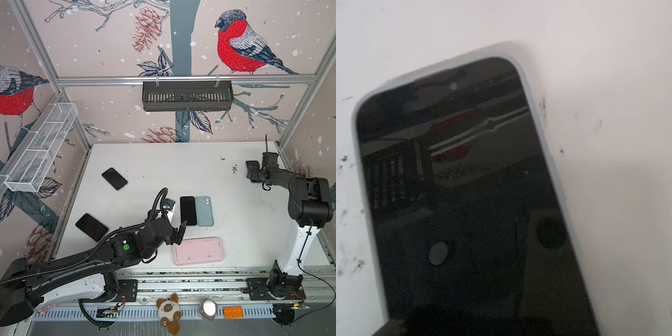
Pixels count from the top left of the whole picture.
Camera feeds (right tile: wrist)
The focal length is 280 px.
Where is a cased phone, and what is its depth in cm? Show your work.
Location: (475, 196)
Edges: (383, 293), (569, 237)
Size in pixels = sqrt((569 - 383)^2 + (293 - 237)^2) = 194 px
True size ≈ 7.1 cm
Depth = focal length * true size / size in pixels = 280 * 7.1 / 194 = 10.2 cm
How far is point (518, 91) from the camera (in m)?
0.12
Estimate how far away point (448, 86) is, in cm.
11.7
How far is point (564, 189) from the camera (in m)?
0.12
